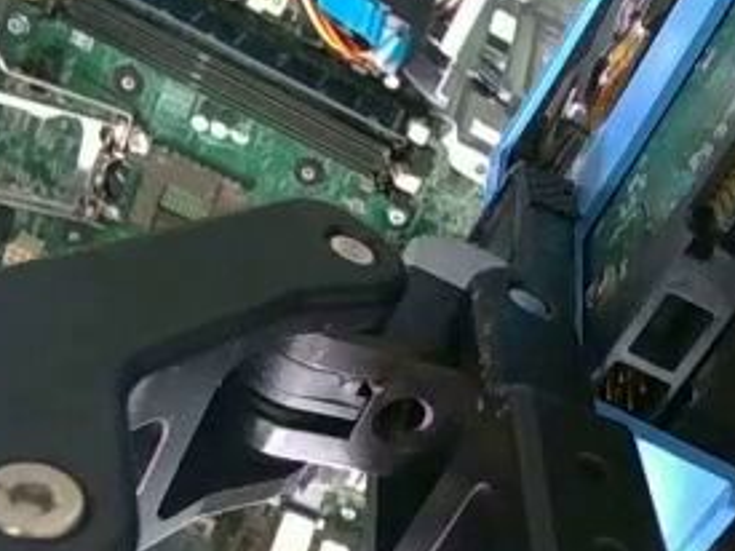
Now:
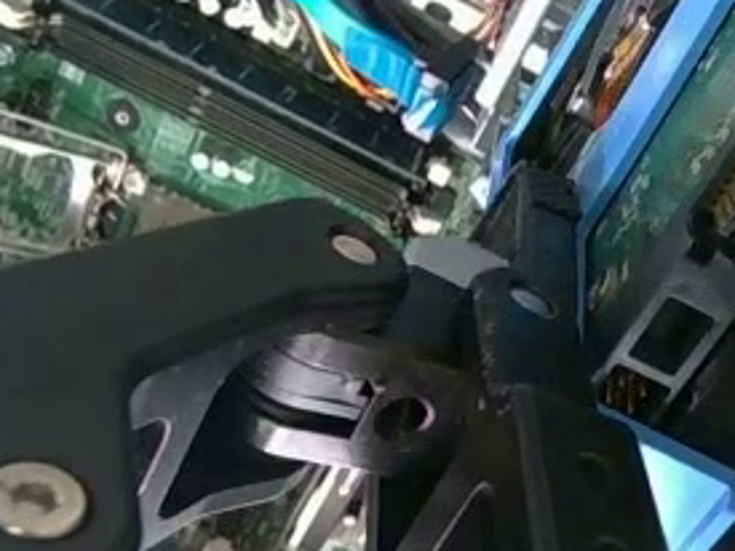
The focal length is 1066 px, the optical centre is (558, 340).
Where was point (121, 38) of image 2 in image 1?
[128, 8]
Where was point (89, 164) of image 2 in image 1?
[98, 126]
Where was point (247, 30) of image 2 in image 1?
[242, 1]
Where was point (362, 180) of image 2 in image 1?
[348, 140]
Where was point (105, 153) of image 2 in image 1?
[112, 116]
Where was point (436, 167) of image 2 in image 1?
[416, 126]
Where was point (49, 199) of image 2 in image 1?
[60, 159]
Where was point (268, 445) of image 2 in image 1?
on the gripper
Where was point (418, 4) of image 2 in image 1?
out of view
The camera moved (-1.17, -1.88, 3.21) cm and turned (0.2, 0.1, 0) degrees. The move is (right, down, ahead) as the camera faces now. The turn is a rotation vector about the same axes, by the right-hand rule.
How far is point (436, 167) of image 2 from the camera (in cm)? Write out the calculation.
Same point in image 1: (416, 126)
Lens distortion: small
With the camera's turn undone = (416, 126) rotated by (-0.2, -0.1, 0) degrees = (414, 130)
Shift in y = 130 - 167 = -37 px
Pixels from centre = 130 - 340 = -210 px
Depth = (focal length * move down - pixels from centre * move ahead) / shift = (1066 * (-1.88) - (-210) * 3.21) / (-37) = (-2004.08 - (-674.1)) / (-37) = -1329.98 / (-37) = 35.9 cm
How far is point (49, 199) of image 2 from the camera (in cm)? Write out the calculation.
Same point in image 1: (60, 159)
Lens distortion: small
With the camera's turn undone = (60, 159) rotated by (-0.2, -0.1, 0) degrees = (58, 163)
Shift in y = 163 - 199 = -36 px
Pixels from centre = 163 - 340 = -177 px
Depth = (focal length * move down - pixels from centre * move ahead) / shift = (1066 * (-1.88) - (-177) * 3.21) / (-36) = (-2004.08 - (-568.17)) / (-36) = -1435.91 / (-36) = 39.9 cm
